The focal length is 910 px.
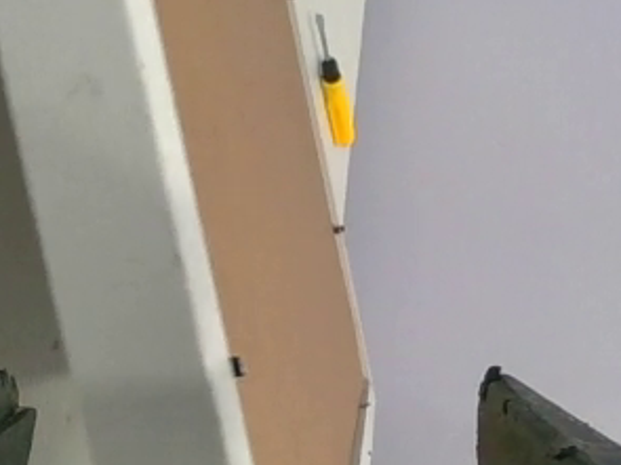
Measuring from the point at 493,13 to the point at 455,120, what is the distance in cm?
10.9

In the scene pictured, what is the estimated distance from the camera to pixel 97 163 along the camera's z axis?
0.502 feet

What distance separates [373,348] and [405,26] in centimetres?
32.7

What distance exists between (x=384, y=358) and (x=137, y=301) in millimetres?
792

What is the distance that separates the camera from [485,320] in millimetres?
900

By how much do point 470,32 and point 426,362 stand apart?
33.0 cm

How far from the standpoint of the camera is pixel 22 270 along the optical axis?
1.360 ft

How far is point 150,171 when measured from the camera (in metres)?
0.15

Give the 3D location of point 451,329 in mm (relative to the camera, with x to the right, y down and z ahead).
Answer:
(139, 97, 911)

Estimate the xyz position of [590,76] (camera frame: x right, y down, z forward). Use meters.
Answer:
(0.263, -0.146, 0.879)

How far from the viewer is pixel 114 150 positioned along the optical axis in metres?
0.15

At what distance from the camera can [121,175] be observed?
0.503 ft

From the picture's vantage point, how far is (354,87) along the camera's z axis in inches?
35.65

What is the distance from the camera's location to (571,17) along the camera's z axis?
2.906 ft

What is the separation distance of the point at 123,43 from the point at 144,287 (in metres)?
0.04

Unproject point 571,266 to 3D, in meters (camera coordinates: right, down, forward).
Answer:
(0.248, 0.033, 0.877)

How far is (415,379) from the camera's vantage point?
92.2 cm

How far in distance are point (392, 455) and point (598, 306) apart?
25.4 cm
